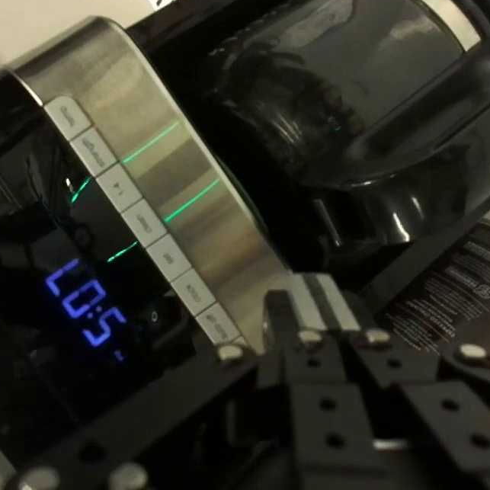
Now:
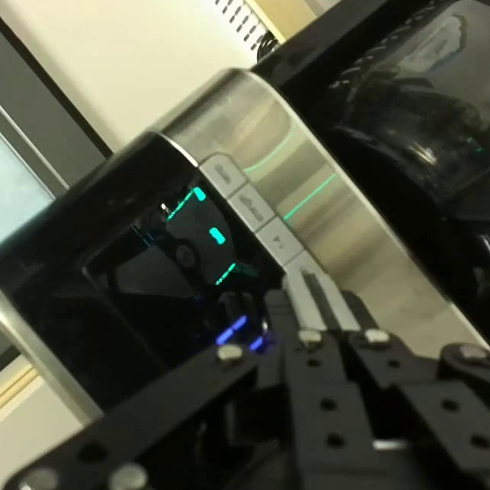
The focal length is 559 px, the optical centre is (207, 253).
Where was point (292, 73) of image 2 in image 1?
[169, 35]
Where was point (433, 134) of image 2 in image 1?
[298, 110]
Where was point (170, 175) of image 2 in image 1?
[16, 113]
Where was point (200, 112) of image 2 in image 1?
[55, 54]
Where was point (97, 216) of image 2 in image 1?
out of view
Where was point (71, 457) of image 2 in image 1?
on the gripper
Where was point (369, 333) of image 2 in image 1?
on the gripper
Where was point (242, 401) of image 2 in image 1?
on the gripper
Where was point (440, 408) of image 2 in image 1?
on the gripper
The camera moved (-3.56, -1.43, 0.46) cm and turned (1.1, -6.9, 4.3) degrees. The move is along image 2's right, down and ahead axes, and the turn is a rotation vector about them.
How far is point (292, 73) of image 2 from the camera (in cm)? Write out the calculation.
Same point in image 1: (169, 35)
Lens distortion: small
Corrected for the turn = (169, 35) rotated by (-1.1, 6.9, -4.3) degrees = (221, 49)
Disparity in x = 221 - 292 = -71 px
Pixels from centre = 221 - 207 = 14 px
Depth = (focal length × move right - pixels from centre × move ahead) / disparity = (559 × (-3.56) - 14 × 0.46) / (-71) = (-1990.04 - 6.44) / (-71) = -1996.48 / (-71) = 28.1 cm
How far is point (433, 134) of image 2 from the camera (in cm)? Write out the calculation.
Same point in image 1: (298, 110)
Lens distortion: small
Corrected for the turn = (298, 110) rotated by (-1.1, 6.9, -4.3) degrees = (357, 109)
Disparity in x = 357 - 433 = -76 px
Pixels from centre = 357 - 207 = 150 px
Depth = (focal length × move right - pixels from centre × move ahead) / disparity = (559 × (-3.56) - 150 × 0.46) / (-76) = (-1990.04 - 69) / (-76) = -2059.04 / (-76) = 27.1 cm
